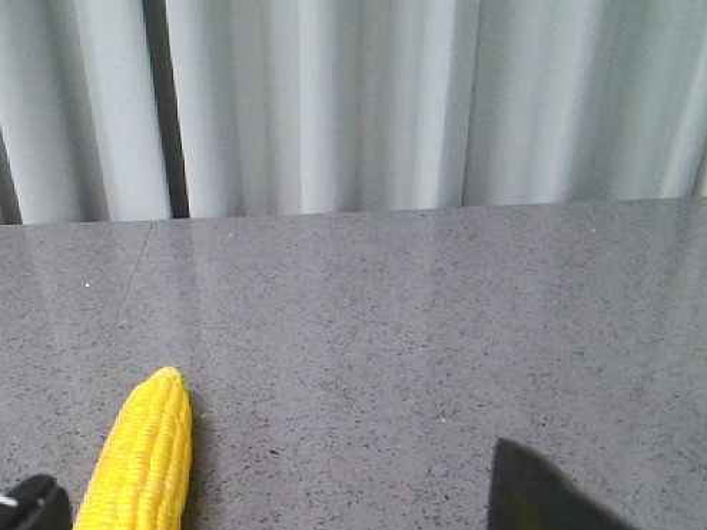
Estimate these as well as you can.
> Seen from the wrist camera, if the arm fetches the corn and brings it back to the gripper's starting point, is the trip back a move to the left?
no
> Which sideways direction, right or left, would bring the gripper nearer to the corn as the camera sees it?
left
